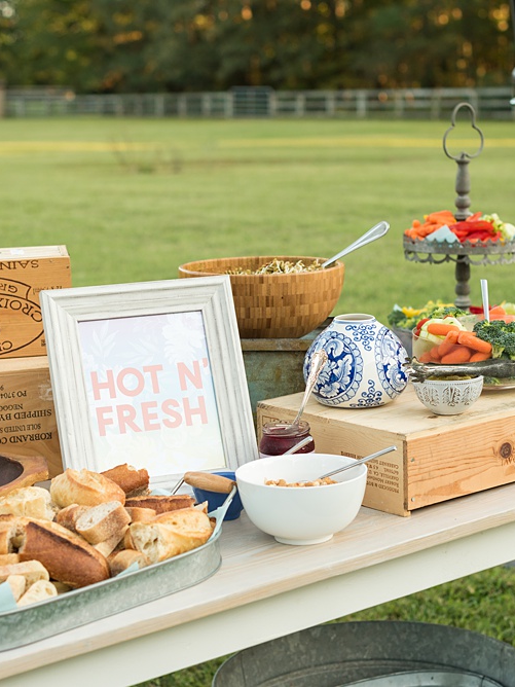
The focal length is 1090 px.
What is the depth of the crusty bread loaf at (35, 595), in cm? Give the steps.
Edge pixels: (16, 602), (56, 589)
Physical size ≈ 5.2 cm
Apparent size = √((56 - 16)² + (602 - 589)²) = 42 px
Distance from the camera = focal length · physical size / apparent size = 1090 · 5.2 / 42 = 135.0 cm
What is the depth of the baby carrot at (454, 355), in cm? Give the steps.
Edge pixels: (441, 357), (471, 355)
Physical size ≈ 5.0 cm
Apparent size = √((471 - 441)² + (357 - 355)²) = 30 px
Distance from the camera = focal length · physical size / apparent size = 1090 · 5.0 / 30 = 181.7 cm
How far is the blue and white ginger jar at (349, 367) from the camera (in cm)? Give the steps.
Edge pixels: (304, 361), (408, 361)
Physical size ≈ 17.2 cm
Apparent size = 408 - 304 = 104 px
Distance from the camera = focal length · physical size / apparent size = 1090 · 17.2 / 104 = 180.3 cm
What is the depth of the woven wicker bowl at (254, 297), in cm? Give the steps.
Edge pixels: (178, 276), (344, 276)
Physical size ≈ 31.2 cm
Apparent size = 344 - 178 = 166 px
Distance from the camera = focal length · physical size / apparent size = 1090 · 31.2 / 166 = 204.9 cm
